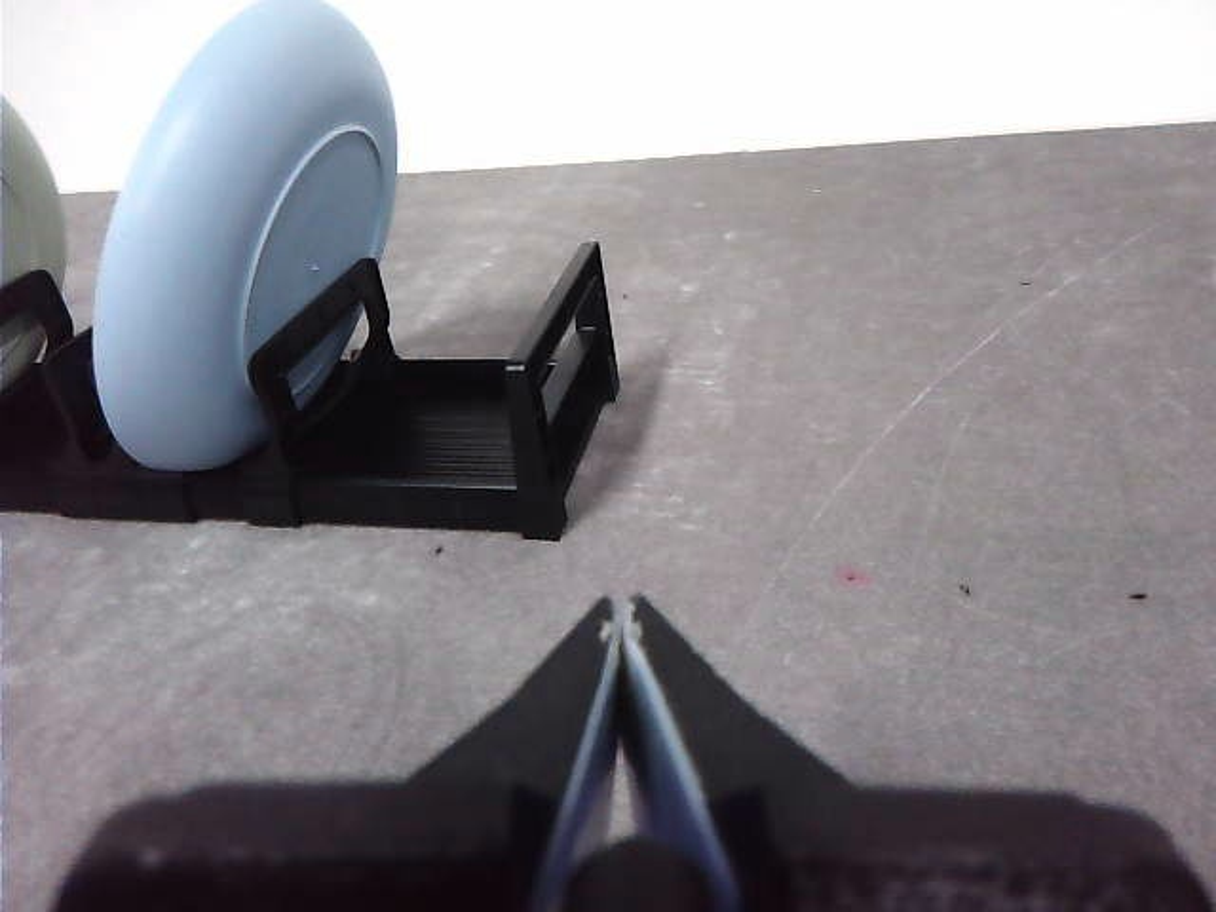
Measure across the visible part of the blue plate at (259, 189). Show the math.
Actual span ~ 17.2 cm
Edges: (114, 432), (360, 37)
Span in the image = sqrt((360 - 114)**2 + (432 - 37)**2) = 465 px
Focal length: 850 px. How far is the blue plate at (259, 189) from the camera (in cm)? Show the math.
Depth = focal length * actual span / span in the image = 850 * 17.2 / 465 = 31.4 cm
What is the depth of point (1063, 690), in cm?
25.3
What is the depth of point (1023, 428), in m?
0.362
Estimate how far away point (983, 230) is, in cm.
53.8
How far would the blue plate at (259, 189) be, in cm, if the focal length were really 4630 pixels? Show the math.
Depth = focal length * actual span / span in the image = 4630 * 17.2 / 465 = 171.3 cm
